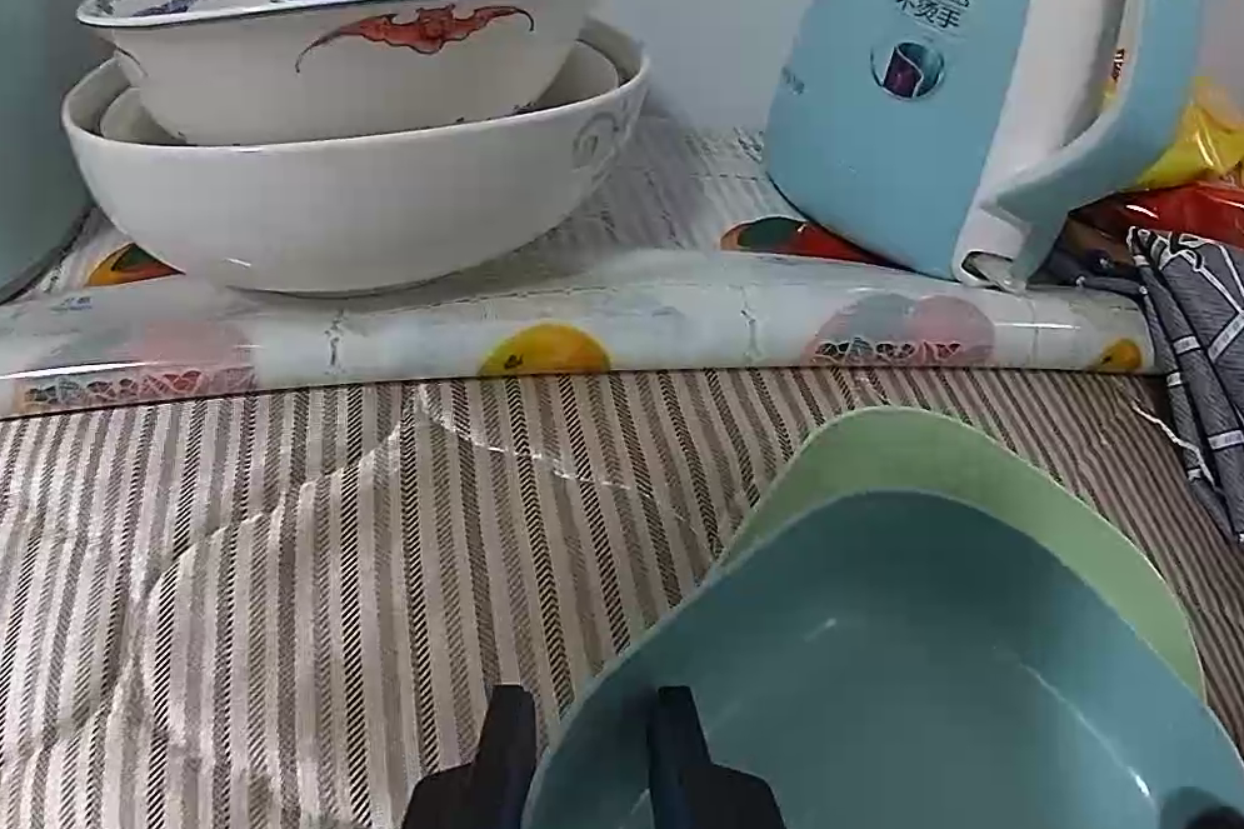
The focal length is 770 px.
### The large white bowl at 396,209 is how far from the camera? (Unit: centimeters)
roughly 17.8 cm

